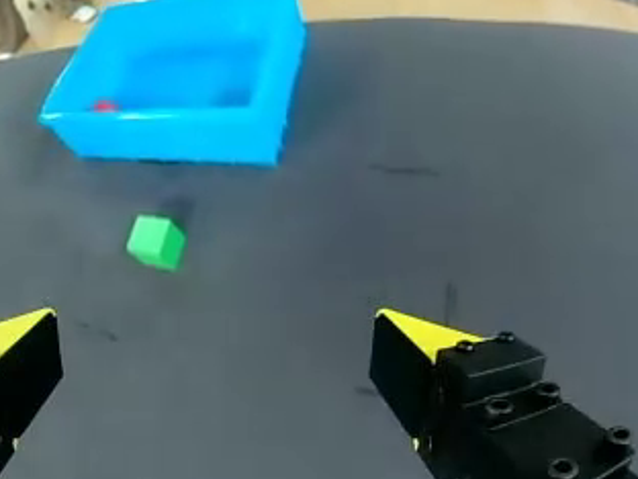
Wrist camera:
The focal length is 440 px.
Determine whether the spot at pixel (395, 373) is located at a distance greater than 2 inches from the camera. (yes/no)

Yes.

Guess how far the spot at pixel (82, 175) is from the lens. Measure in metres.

0.386 metres.

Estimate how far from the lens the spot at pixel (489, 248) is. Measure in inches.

11.4 inches.

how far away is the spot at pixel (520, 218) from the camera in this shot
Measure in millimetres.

293 millimetres.

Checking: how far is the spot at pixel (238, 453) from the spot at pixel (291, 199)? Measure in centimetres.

19.1 centimetres.

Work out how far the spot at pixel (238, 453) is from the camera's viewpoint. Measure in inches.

10.2 inches.

